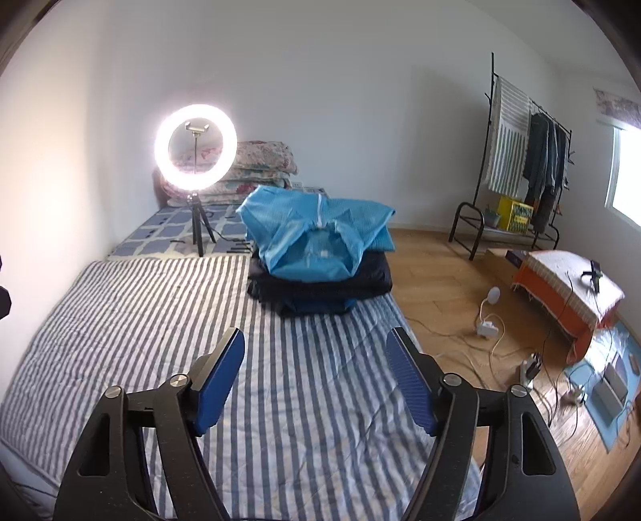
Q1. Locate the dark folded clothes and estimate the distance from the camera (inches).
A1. 321,289, 18.5 in

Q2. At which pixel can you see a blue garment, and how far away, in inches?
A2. 317,237, 18.9 in

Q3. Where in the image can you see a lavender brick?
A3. I can't spot any lavender brick.

